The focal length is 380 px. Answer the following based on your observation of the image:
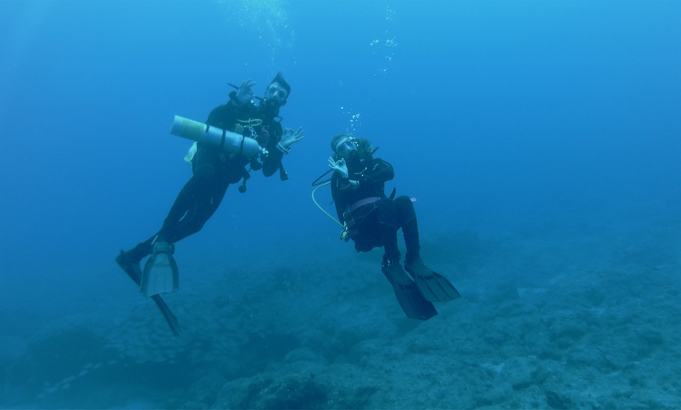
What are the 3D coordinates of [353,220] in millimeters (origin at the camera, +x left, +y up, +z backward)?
(-184, -217, -5336)

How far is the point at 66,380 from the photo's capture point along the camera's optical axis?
448 inches

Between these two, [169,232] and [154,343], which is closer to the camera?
[169,232]

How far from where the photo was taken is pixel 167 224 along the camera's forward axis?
5.39m

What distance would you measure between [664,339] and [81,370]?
14855mm

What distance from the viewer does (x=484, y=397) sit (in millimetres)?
5770

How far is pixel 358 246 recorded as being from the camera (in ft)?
18.3

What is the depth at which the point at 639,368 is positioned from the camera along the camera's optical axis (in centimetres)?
610

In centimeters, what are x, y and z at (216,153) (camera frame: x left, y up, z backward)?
(192, 80, -582)

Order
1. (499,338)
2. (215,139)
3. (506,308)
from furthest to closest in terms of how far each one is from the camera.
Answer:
(506,308), (499,338), (215,139)

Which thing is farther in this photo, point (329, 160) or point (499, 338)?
point (499, 338)

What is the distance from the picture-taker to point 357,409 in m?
5.94

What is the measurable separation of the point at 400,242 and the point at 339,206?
13277 millimetres

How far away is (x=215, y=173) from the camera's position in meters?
5.67

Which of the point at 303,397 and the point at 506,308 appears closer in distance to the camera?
the point at 303,397

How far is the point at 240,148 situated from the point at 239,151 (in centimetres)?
5

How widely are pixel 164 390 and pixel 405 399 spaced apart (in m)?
7.99

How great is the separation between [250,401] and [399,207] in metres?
4.34

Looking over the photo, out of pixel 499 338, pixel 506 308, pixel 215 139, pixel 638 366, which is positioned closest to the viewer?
pixel 215 139

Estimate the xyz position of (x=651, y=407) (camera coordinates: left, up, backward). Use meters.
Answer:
(-4.18, -2.72, -5.04)

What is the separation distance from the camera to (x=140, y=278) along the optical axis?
533 centimetres

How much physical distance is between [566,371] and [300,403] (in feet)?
14.5

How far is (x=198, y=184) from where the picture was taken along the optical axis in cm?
546
